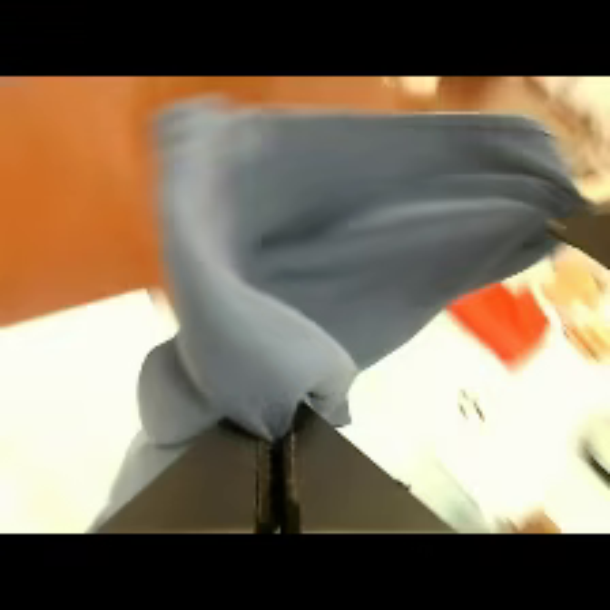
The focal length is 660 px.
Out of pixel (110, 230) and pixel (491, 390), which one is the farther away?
Comparing how far pixel (110, 230) and pixel (491, 390) are from the camera, the farther is pixel (491, 390).
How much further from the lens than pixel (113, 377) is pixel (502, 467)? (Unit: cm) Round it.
Pixel (502, 467) sits deeper in the scene than pixel (113, 377), by 25 cm.
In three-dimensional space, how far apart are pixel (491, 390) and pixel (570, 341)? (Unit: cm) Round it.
The distance from pixel (491, 390) to pixel (570, 341) is 41 cm.
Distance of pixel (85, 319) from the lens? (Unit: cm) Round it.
Along the camera's viewing axis, pixel (85, 319) is 83 cm out.
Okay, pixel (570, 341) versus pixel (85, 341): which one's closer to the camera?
Of pixel (570, 341) and pixel (85, 341), the lower depth value goes to pixel (85, 341).
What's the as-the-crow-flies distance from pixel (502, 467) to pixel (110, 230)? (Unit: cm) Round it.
distance from pixel (502, 467) to pixel (110, 230) is roughly 71 cm
